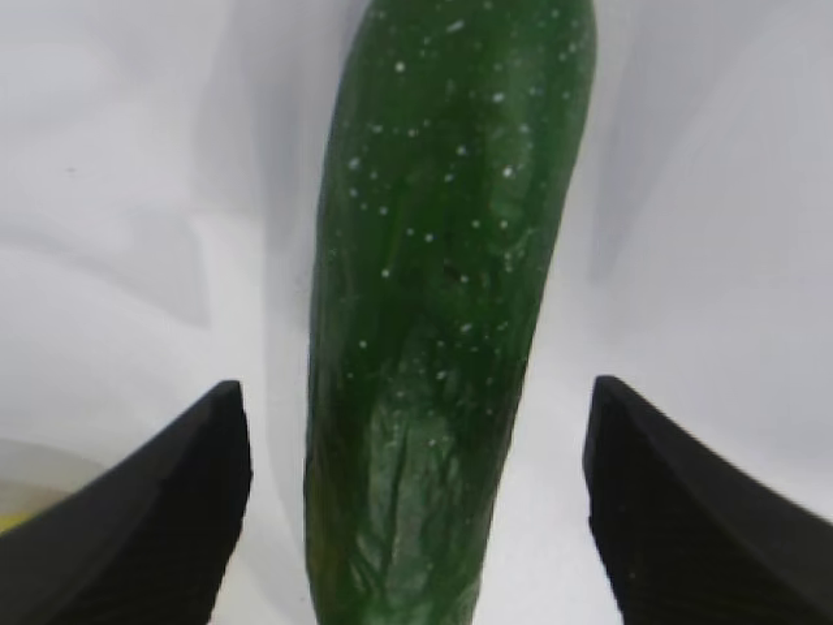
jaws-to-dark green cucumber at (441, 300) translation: 0.005 meters right, 0.029 meters up, 0.007 meters back
